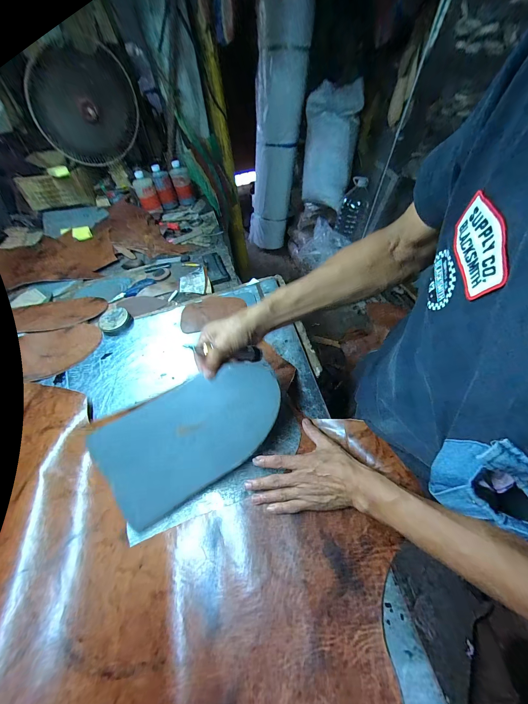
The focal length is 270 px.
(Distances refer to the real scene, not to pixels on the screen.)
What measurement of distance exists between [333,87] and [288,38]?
1.094 feet

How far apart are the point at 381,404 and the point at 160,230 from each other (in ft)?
3.178

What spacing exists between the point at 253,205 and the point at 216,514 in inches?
86.17

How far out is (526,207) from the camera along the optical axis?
0.593 feet

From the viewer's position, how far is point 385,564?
1.147ft

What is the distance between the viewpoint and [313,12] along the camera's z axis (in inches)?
56.73

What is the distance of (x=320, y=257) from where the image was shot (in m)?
1.806

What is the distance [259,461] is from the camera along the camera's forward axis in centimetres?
41.6

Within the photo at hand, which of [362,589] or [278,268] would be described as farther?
[278,268]

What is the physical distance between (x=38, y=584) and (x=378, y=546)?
0.465 meters

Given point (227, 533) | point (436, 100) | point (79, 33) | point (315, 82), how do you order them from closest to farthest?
point (227, 533) < point (79, 33) < point (436, 100) < point (315, 82)

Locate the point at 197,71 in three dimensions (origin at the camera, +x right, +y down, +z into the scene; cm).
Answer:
(-22.7, -95.7, 92.2)

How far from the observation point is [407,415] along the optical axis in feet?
1.056

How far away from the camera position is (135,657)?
1.069 feet

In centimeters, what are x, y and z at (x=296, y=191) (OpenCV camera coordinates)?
(24.7, -121.9, 204.8)

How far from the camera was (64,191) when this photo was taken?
1.042 metres

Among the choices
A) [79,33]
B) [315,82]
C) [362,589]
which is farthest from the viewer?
[315,82]

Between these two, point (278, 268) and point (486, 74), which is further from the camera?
point (278, 268)

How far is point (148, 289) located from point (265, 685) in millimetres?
806

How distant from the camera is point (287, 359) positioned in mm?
560

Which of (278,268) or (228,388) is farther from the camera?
(278,268)

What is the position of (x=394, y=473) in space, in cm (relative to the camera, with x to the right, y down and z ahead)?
(19.4, 18.0, 40.0)

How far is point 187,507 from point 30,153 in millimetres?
1551
